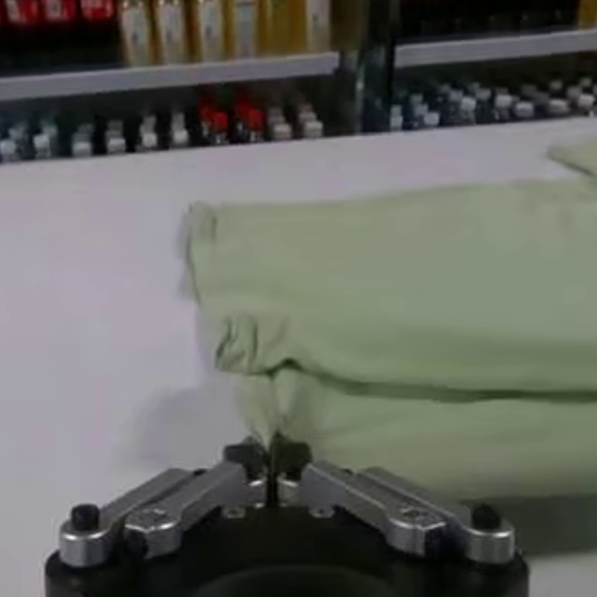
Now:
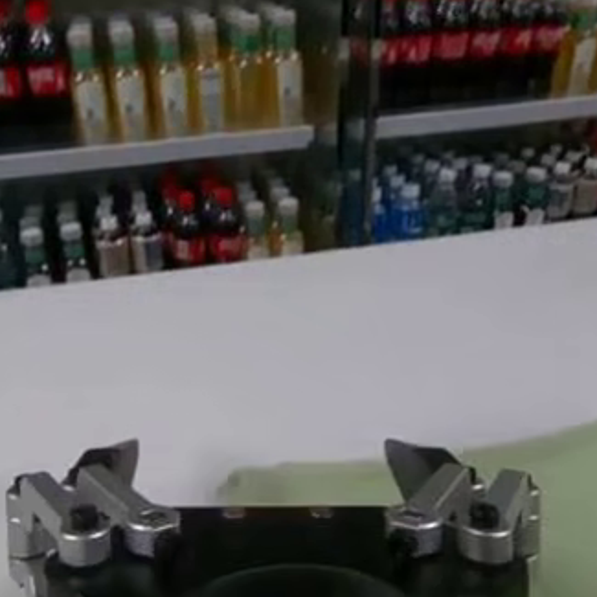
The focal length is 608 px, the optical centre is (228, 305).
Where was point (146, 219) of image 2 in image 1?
[182, 136]
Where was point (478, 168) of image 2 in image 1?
[500, 98]
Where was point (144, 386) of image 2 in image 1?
[142, 219]
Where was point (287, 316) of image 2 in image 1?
[253, 182]
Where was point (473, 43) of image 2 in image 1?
out of view
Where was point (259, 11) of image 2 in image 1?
out of view
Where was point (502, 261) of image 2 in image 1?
[434, 152]
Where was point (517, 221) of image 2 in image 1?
hidden
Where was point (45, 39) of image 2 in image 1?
out of view
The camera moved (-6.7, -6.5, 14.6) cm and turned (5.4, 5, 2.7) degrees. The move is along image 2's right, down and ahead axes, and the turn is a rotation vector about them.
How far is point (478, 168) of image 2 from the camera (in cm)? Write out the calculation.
Same point in image 1: (500, 98)
Lens distortion: small
With the camera's turn undone = (500, 98) rotated by (-5.4, -5, -2.7) degrees = (424, 155)
Parallax in x = 424 - 478 = -54 px
Pixels from centre = 424 - 228 = 196 px
Depth = (focal length * move right - pixels from centre * move ahead) / parallax = (608 * (-6.7) - 196 * 14.6) / (-54) = (-4073.6 - 2861.6) / (-54) = -6935.2 / (-54) = 128.4 cm
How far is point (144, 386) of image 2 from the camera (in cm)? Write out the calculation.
Same point in image 1: (142, 219)
Lens distortion: small
With the camera's turn undone = (142, 219) rotated by (-5.4, -5, -2.7) degrees = (85, 281)
Parallax in y = 281 - 386 = -105 px
Pixels from centre = 281 - 305 = -24 px
Depth = (focal length * move down - pixels from centre * move ahead) / parallax = (608 * (-6.5) - (-24) * 14.6) / (-105) = (-3952 - (-350.4)) / (-105) = -3601.6 / (-105) = 34.3 cm
